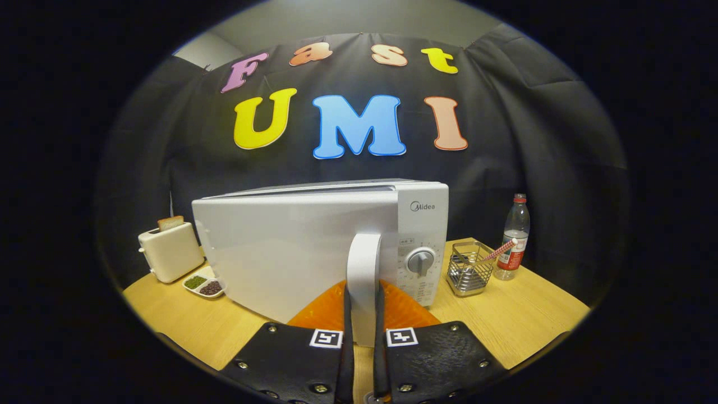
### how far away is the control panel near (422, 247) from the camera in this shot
About 21.0 centimeters.

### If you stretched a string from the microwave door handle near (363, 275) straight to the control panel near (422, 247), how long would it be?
About 12.3 centimeters.

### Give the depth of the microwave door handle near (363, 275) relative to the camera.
About 10.9 centimeters.

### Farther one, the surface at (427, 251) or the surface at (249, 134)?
The surface at (249, 134).

